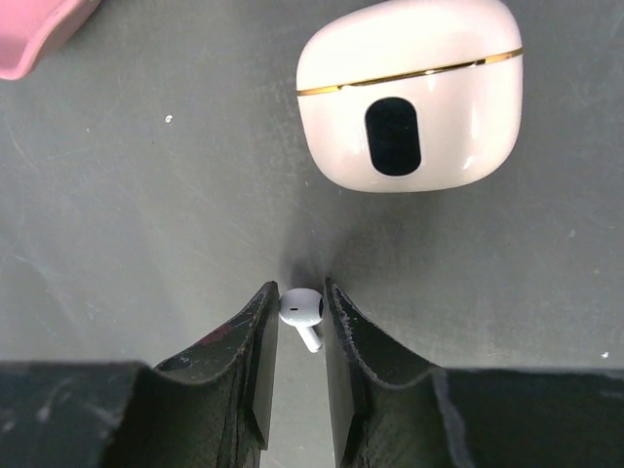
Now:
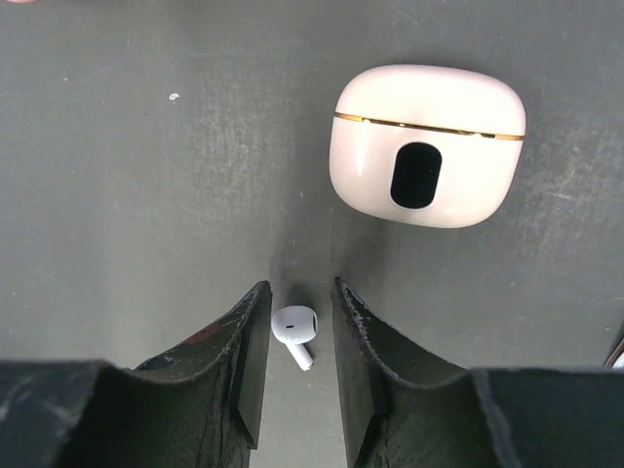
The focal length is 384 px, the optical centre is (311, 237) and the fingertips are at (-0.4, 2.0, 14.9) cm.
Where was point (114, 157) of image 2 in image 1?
[143, 188]
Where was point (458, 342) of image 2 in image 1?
[522, 311]
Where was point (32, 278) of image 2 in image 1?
[122, 306]
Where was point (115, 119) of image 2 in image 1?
[133, 154]
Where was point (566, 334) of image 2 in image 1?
out of view
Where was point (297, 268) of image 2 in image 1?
[325, 258]
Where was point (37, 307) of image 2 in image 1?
[133, 329]
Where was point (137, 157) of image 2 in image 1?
[160, 183]
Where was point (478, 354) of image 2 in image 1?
[550, 322]
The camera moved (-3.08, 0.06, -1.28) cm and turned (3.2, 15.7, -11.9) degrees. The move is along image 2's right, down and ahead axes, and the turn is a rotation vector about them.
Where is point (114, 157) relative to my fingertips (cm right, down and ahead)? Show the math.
In image 1: (143, 188)
Lens distortion: small
Corrected for the turn = (143, 188) rotated by (-3.2, -15.7, 11.9) degrees = (15, 152)
Shift in x = 15 - 114 = -99 px
Pixels from centre = 15 - 311 = -296 px
Depth = (focal length * move right - pixels from centre * move ahead) / shift = (384 * (-3.08) - (-296) * (-1.28)) / (-99) = (-1182.72 - 378.88) / (-99) = -1561.6 / (-99) = 15.8 cm
Right of the camera = (x - centre x) * depth / focal length = (114 - 311) * 15.8 / 384 = -8.1 cm
Down from the camera = (y - centre y) * depth / focal length = (157 - 237) * 15.8 / 384 = -3.3 cm
Offset = (right, down, depth) - fingertips = (-8.1, -3.3, 15.8) - (-0.4, 2.0, 14.9) = (-7.7, -5.3, 0.9) cm
Would closing now pinch that exact spot? no
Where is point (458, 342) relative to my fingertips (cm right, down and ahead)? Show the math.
In image 1: (522, 311)
Lens distortion: small
Corrected for the turn = (522, 311) rotated by (-3.2, -15.7, 11.9) degrees = (383, 354)
Shift in x = 383 - 458 = -75 px
Pixels from centre = 383 - 311 = 72 px
Depth = (focal length * move right - pixels from centre * move ahead) / shift = (384 * (-3.08) - 72 * (-1.28)) / (-75) = (-1182.72 - (-92.16)) / (-75) = -1090.56 / (-75) = 14.5 cm
Right of the camera = (x - centre x) * depth / focal length = (458 - 311) * 14.5 / 384 = 5.6 cm
Down from the camera = (y - centre y) * depth / focal length = (342 - 237) * 14.5 / 384 = 4.0 cm
Offset = (right, down, depth) - fingertips = (5.6, 4.0, 14.5) - (-0.4, 2.0, 14.9) = (6.0, 2.0, -0.4) cm
Would closing now pinch that exact spot? no
